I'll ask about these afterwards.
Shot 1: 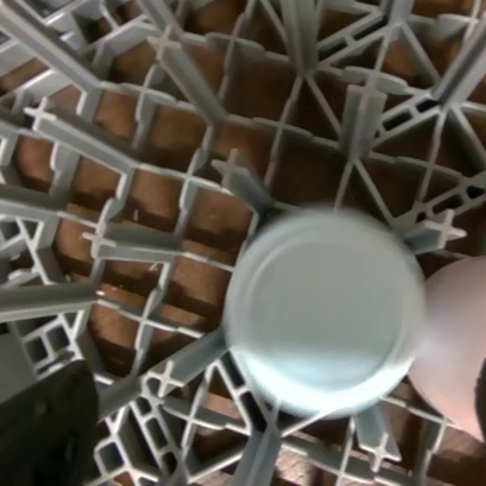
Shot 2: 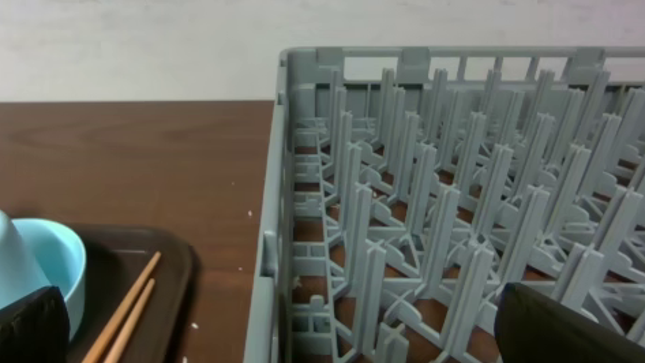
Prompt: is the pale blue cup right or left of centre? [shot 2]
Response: left

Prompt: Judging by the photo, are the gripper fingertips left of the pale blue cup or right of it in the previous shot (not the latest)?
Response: left

